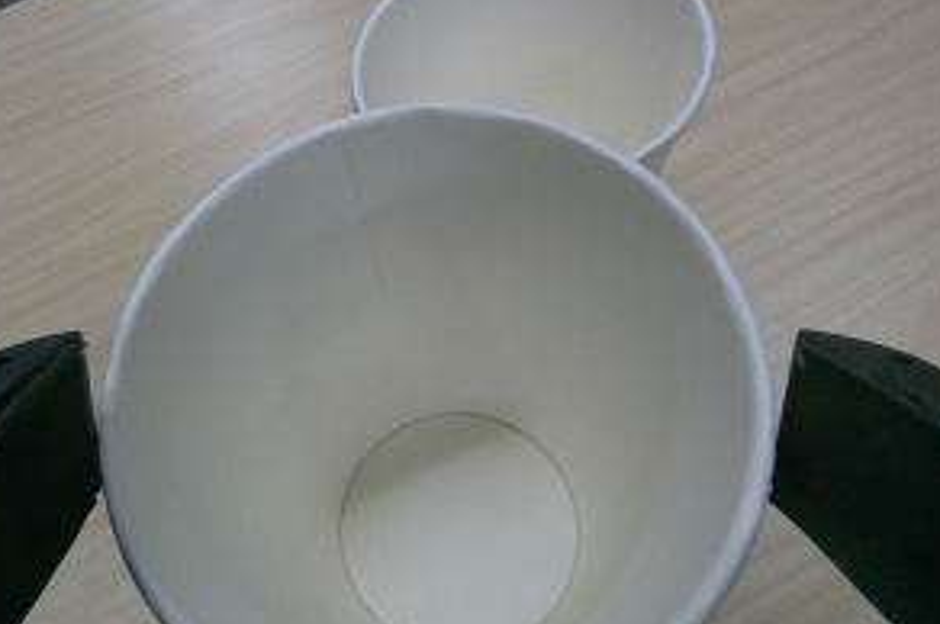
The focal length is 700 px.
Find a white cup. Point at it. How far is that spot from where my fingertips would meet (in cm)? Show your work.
Where the fingertips would meet: at (438, 349), depth ≈ 11.4 cm
White cup: at (439, 429), depth ≈ 18.6 cm
Forward = object depth - fingertip depth = 18.6 - 11.4 = 7.2 cm
Right of the fingertips ≈ 0.6 cm
Down from the fingertips ≈ 2.6 cm
Total distance = √(forward² + right² + down²) = √(7.2² + 0.6² + 2.6²) = 7.7 cm
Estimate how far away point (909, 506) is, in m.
0.07
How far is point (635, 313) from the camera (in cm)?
10.6
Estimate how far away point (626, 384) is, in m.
0.12
